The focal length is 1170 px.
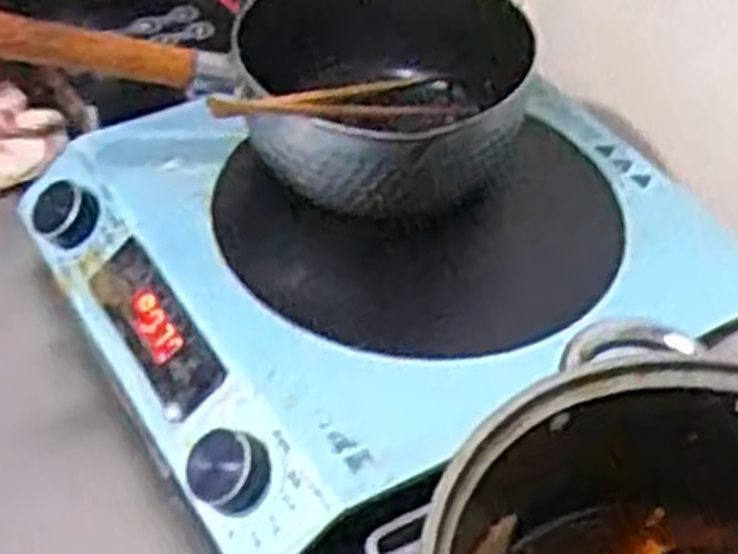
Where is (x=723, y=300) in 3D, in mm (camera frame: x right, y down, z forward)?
(199, 13, 672)

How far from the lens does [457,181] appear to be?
27.63 inches

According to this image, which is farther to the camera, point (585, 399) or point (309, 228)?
point (309, 228)

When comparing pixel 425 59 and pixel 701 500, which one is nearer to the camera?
pixel 701 500

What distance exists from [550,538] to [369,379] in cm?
13.4

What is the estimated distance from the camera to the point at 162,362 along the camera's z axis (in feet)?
2.119

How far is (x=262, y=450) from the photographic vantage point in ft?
1.982

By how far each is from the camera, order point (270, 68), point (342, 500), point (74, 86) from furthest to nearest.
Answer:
point (74, 86) → point (270, 68) → point (342, 500)

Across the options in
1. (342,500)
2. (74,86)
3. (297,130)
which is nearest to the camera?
(342,500)

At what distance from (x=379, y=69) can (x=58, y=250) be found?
23.2cm

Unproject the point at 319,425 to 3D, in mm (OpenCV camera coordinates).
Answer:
(-26, 76, 598)

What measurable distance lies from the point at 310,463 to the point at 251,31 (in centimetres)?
26.7

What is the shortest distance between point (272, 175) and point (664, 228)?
0.782ft

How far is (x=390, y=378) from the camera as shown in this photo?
0.613 meters

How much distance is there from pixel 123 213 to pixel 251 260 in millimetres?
89

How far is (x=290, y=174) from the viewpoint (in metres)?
0.672

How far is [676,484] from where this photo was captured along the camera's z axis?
1.724 ft

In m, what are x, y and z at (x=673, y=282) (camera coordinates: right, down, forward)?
(0.173, 0.003, 0.676)

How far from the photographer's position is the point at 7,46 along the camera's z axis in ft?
2.221

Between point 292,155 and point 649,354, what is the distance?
0.249 metres

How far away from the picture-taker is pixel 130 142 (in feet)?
2.458

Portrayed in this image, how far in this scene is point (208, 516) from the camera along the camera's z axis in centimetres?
58.5

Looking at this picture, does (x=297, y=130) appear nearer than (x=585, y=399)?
No
